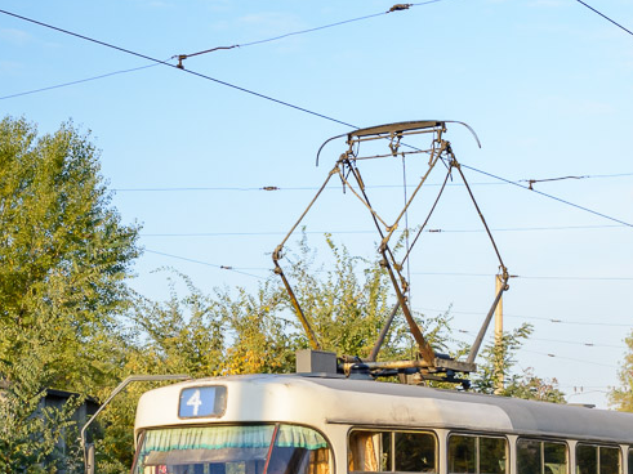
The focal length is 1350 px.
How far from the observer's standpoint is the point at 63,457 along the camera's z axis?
12.0m

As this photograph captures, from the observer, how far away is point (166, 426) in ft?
37.3

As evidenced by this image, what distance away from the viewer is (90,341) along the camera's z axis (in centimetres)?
3118

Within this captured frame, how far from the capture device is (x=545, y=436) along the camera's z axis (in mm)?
13071

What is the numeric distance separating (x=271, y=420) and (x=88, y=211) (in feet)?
109

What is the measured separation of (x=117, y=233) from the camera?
43363 mm

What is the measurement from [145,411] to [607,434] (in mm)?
5234

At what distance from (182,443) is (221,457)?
18.6 inches

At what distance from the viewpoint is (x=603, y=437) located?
14.0 m

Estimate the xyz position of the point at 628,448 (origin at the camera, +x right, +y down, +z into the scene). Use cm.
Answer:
(340, 231, 1455)

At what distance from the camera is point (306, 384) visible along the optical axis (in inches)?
423

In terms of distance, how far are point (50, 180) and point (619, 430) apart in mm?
31173

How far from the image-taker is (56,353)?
12725mm

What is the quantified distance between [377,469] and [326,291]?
1317 cm

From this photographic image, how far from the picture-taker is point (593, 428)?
549 inches

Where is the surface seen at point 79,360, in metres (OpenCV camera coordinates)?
(-3.94, 2.05, 22.57)

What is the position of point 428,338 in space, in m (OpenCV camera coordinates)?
(2.04, 1.84, 24.47)
